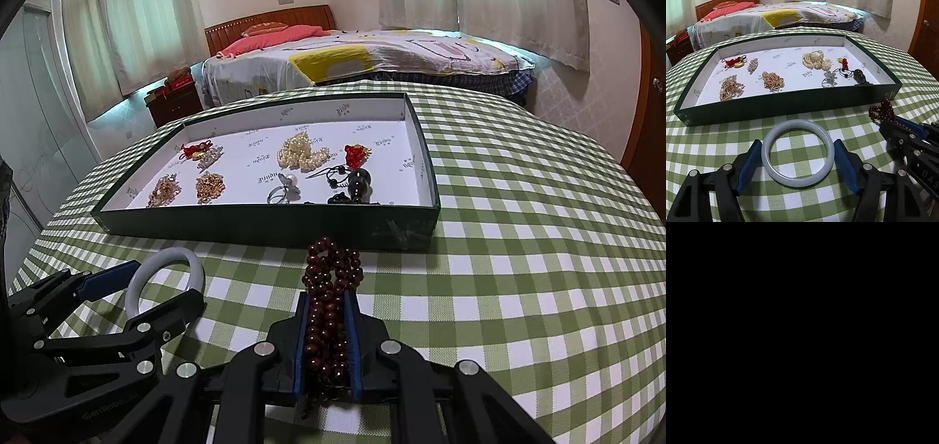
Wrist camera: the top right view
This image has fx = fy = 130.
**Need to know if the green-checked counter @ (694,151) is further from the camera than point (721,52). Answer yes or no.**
no

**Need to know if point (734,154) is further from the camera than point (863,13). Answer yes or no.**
no

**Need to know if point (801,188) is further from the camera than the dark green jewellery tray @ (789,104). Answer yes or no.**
no

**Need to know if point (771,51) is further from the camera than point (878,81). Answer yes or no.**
yes

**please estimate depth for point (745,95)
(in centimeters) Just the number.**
16.7

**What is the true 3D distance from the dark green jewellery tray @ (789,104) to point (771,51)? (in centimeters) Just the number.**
19.0

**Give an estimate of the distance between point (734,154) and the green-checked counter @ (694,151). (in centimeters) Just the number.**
6.0

